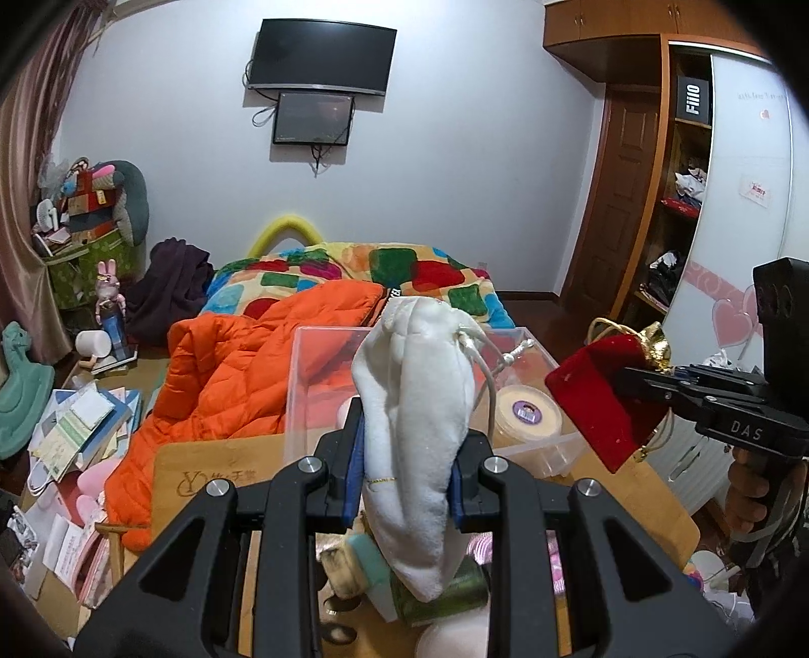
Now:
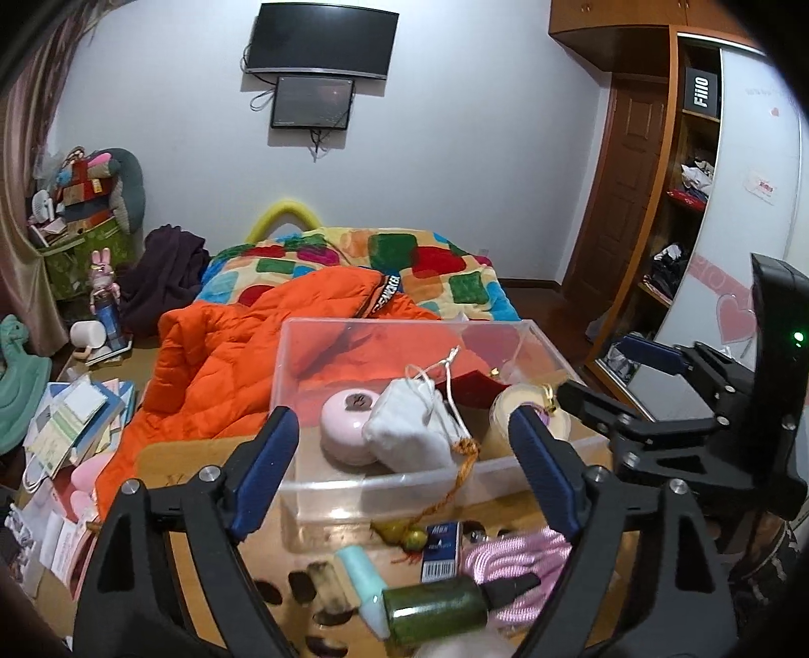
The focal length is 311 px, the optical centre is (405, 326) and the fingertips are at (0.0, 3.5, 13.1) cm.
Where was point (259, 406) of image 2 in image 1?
[271, 409]
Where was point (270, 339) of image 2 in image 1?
[281, 347]
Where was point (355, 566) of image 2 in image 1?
[363, 551]
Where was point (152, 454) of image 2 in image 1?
[170, 454]
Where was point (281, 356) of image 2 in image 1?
[294, 362]
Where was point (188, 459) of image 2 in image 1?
[206, 458]
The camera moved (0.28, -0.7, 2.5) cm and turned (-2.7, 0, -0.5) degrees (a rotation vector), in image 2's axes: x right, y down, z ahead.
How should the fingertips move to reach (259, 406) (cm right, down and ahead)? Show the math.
Same point in image 1: (271, 409)
Lens distortion: noticeable, but triangulation still works here
With the camera's turn undone = (271, 409) rotated by (2.7, 0, 0.5) degrees = (272, 392)
Shift in y = 392 - 406 = -14 px
Pixels from centre = 392 - 326 = 66 px
Depth = (focal length * move down - pixels from centre * move ahead) / shift = (311 * (-0.7) - 66 * 2.5) / (-14) = (-217.7 - 165) / (-14) = -382.7 / (-14) = 27.3 cm
Right of the camera: about -14.1 cm
Down from the camera: about 7.8 cm
Offset = (right, down, depth) - fingertips = (-14.1, 7.8, 27.3) - (0.0, 3.5, 13.1) = (-14.1, 4.3, 14.2) cm
Is that point where the fingertips would close? no
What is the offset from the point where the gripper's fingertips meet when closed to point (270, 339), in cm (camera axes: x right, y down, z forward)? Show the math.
Same point in image 1: (281, 347)
Lens distortion: too large to triangulate
Depth: about 31.7 cm
Right of the camera: about -14.6 cm
Down from the camera: about 1.4 cm
Offset = (right, down, depth) - fingertips = (-14.6, 1.4, 31.7) - (0.0, 3.5, 13.1) = (-14.6, -2.1, 18.6) cm
Is that point where the fingertips would close? no
